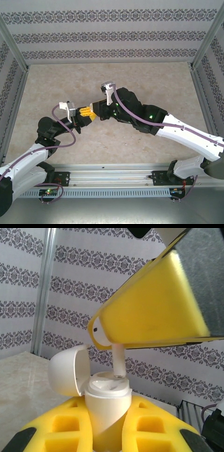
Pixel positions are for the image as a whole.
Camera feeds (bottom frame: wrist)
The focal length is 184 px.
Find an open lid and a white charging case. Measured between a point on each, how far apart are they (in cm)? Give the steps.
Open lid: pixel (66, 372), depth ≈ 7.6 cm
White charging case: pixel (108, 391), depth ≈ 7.3 cm
Gap across the image ≈ 1.8 cm
Depth gap = 7.6 − 7.3 = 0.3 cm
Distance = √(gap across the image² + depth gap²) = √(1.8² + 0.3²) = 1.8 cm
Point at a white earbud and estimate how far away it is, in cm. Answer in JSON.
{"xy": [118, 361], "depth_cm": 8.7}
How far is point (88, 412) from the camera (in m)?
0.08
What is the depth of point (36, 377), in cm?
67.1
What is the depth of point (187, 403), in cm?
73.3
